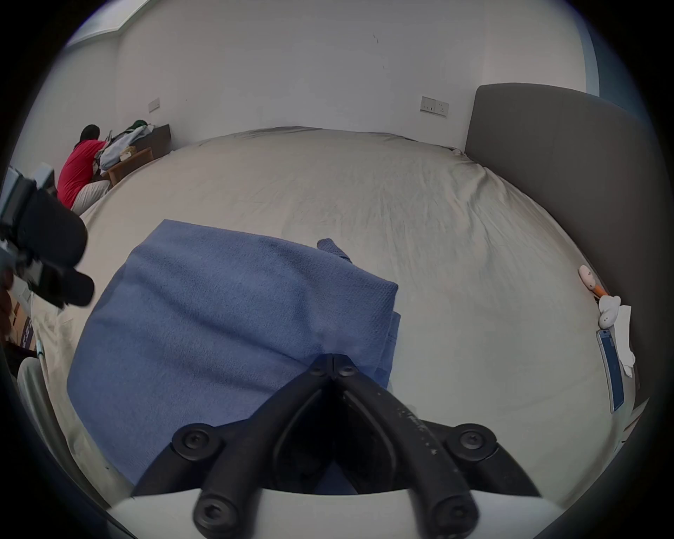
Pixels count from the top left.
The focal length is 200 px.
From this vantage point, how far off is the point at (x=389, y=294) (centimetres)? 11.1 cm
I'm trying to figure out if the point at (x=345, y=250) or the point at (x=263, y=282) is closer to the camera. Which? the point at (x=263, y=282)
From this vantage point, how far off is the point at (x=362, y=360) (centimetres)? 10.4 cm
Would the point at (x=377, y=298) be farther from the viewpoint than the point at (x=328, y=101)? no
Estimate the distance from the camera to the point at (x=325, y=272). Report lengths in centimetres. 11.1 cm
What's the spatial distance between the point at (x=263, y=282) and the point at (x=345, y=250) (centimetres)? 10.8 cm
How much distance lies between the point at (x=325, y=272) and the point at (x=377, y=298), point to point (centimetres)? 3.3 cm
